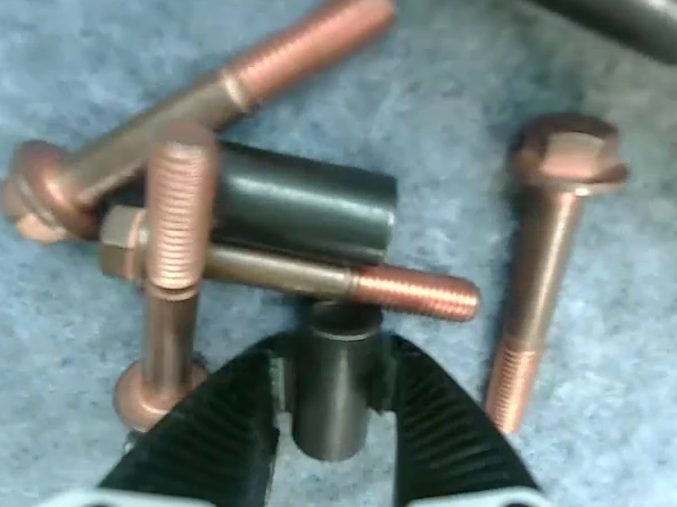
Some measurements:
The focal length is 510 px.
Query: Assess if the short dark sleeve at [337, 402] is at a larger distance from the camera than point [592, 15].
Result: Yes.
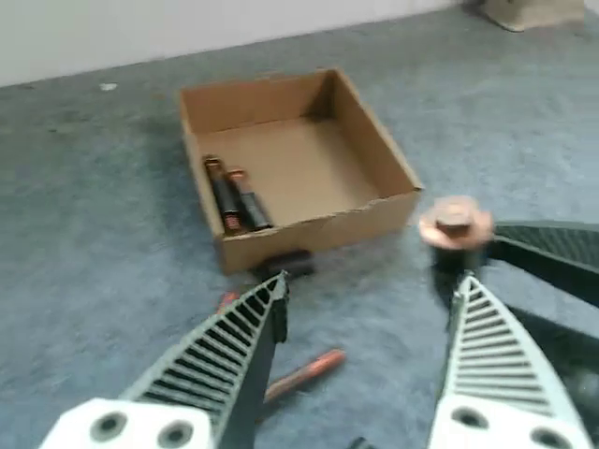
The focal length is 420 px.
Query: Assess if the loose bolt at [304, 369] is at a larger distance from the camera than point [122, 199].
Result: No.
